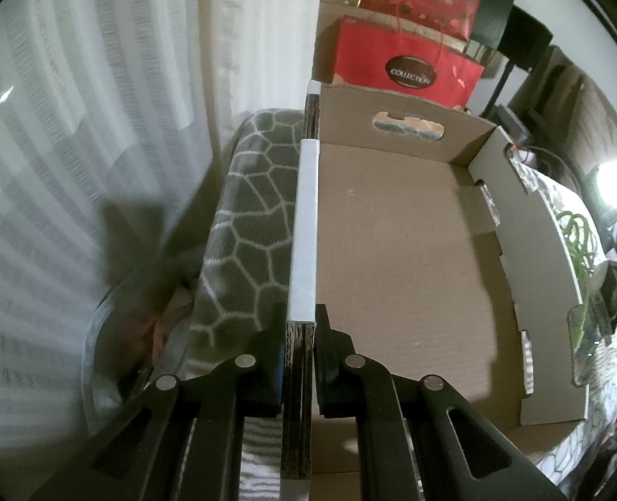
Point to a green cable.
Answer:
(578, 237)

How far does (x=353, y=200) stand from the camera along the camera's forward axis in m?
0.184

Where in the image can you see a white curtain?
(72, 145)

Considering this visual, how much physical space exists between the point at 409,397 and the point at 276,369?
0.143ft

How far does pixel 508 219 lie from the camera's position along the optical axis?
16.8 centimetres

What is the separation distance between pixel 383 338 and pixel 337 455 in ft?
0.241

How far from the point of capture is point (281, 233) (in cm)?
16.8

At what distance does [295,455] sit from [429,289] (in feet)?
0.423

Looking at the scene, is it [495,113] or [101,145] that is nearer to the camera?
[101,145]

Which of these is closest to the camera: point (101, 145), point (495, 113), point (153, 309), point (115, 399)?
point (101, 145)

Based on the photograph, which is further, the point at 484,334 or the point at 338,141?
the point at 338,141

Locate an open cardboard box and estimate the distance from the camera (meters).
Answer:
(405,270), 0.161 meters

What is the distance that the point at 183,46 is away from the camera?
150mm

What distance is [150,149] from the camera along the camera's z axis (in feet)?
0.752

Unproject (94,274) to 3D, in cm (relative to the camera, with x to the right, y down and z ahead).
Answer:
(-27.6, 3.3, 24.6)

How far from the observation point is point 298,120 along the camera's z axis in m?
0.229

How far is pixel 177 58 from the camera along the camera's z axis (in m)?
0.156

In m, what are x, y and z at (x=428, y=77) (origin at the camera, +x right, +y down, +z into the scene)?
(0.262, -0.371, 0.416)

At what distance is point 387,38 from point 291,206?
446 millimetres

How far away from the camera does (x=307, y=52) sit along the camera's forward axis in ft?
1.025
